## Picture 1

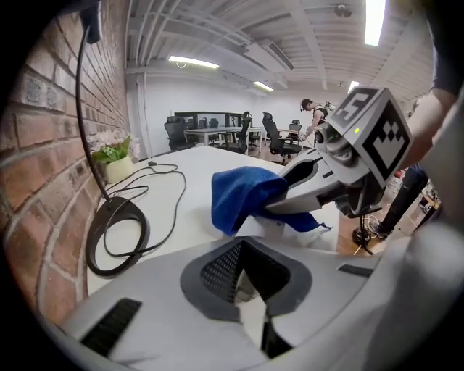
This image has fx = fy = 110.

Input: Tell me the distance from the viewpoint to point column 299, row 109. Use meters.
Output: 3.87 meters
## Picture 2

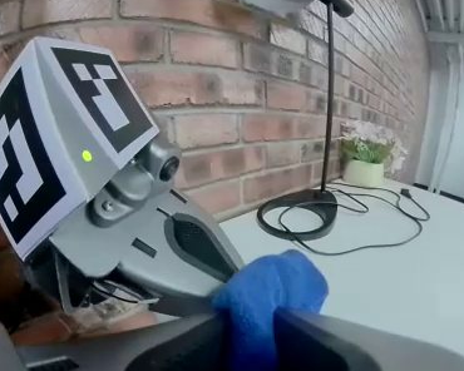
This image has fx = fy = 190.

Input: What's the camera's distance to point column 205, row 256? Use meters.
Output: 0.14 meters
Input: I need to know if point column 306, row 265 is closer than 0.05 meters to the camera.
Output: no
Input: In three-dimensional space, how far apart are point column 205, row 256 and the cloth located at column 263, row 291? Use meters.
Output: 0.06 meters
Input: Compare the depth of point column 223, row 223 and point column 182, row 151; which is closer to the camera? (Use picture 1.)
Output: point column 223, row 223
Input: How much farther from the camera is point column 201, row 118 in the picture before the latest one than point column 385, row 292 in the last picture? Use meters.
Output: 3.36 meters
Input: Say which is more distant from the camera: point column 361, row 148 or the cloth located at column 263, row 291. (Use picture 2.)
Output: point column 361, row 148
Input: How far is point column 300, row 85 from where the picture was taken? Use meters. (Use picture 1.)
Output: 3.53 meters
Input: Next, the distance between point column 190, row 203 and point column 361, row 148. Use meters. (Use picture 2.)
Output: 0.54 meters
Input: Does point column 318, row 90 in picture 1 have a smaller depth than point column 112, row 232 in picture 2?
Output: no
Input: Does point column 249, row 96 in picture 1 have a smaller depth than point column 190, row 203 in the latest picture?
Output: no
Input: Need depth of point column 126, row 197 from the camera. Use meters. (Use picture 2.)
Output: 0.09 meters
